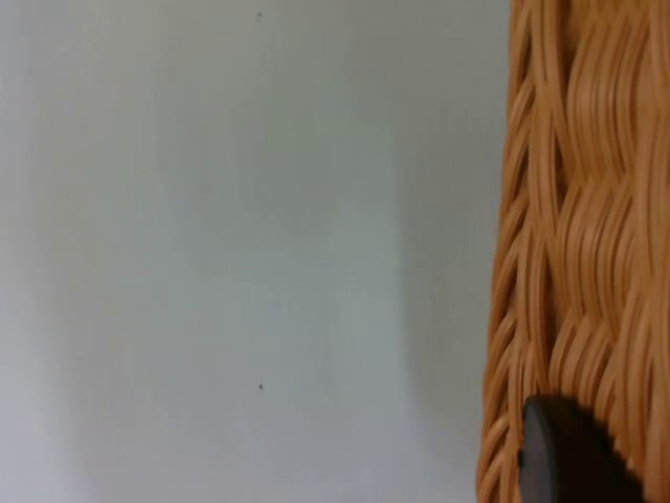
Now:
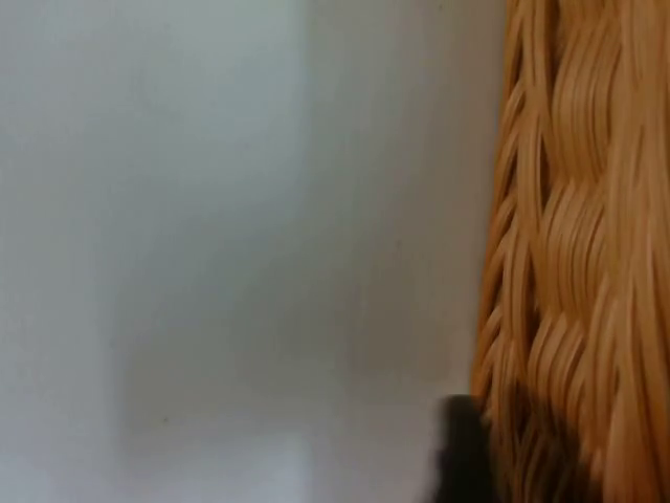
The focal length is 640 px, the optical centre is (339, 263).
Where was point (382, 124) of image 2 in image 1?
[378, 69]
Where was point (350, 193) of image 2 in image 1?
[367, 107]
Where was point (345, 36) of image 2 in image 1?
[353, 26]
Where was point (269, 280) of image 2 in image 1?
[333, 157]
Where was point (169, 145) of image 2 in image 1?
[278, 93]
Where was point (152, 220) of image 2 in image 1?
[275, 131]
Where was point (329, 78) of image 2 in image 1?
[348, 49]
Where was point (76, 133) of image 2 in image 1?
[238, 92]
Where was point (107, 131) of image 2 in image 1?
[250, 89]
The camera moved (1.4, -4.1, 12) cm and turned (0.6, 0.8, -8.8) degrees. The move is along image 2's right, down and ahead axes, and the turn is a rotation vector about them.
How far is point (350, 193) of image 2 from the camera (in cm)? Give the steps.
In image 1: (367, 107)
Lens distortion: small
Without the rotation = (367, 107) rotated by (-0.6, -0.8, 8.8) degrees = (381, 120)
Parallax in y = 120 − 193 = -73 px
Pixels from centre = 120 − 263 = -143 px
Depth = (focal length × move down − pixels from centre × move ahead) / parallax = (640 × (-4.1) − (-143) × 12) / (-73) = (-2624 − (-1716)) / (-73) = -908 / (-73) = 12.4 cm
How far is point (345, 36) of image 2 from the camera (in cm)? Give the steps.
In image 1: (353, 26)
Lens distortion: small
Without the rotation = (353, 26) rotated by (-0.6, -0.8, 8.8) degrees = (379, 38)
Parallax in x = 379 − 345 = 34 px
Pixels from centre = 379 − 339 = 40 px
Depth = (focal length × move right − pixels from centre × move ahead) / parallax = (640 × 1.4 − 40 × 12) / 34 = (896 − 480) / 34 = 416 / 34 = 12.2 cm
